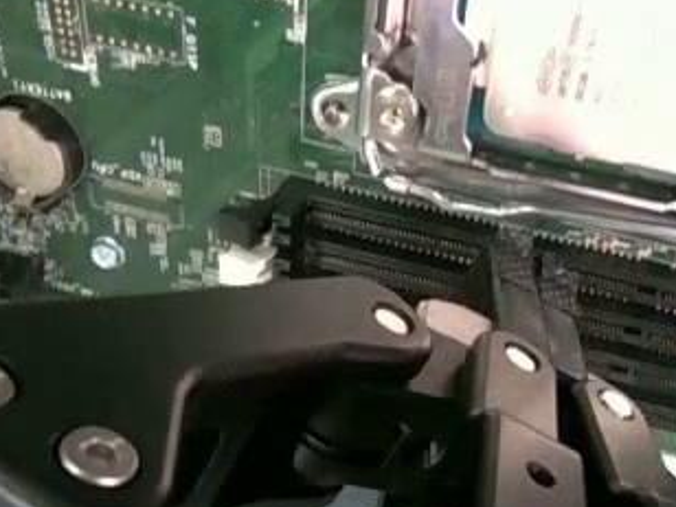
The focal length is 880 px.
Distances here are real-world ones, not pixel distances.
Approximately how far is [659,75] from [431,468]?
0.07m

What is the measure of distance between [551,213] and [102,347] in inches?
4.01

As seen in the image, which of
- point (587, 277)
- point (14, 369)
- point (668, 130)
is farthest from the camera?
point (587, 277)

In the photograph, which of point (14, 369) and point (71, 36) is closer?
point (14, 369)

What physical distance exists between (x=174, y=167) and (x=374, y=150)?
46 mm

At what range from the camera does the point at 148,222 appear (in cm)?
19.9

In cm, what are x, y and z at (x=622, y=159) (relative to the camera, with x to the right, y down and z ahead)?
(4.8, -1.6, 14.5)

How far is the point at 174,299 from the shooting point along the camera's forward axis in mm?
97

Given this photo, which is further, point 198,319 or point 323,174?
point 323,174

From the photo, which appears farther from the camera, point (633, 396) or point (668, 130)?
point (633, 396)

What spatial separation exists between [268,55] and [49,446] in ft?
0.36

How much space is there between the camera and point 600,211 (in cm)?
15.9

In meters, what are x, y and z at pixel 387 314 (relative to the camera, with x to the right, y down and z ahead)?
(0.007, 0.008, 0.114)

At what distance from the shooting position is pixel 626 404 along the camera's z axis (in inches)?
4.79

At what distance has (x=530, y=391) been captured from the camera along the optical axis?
4.27 inches

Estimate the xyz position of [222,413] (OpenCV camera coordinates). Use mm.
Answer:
(-12, 17, 93)

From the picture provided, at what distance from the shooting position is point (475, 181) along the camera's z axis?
0.540 ft

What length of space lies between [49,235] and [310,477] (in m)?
0.13

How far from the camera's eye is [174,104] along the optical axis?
18.0cm

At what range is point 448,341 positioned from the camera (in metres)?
0.12

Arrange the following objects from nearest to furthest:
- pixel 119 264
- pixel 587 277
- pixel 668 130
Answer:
pixel 668 130, pixel 587 277, pixel 119 264

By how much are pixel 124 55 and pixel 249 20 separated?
0.093 ft

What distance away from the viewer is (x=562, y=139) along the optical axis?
14.7 centimetres
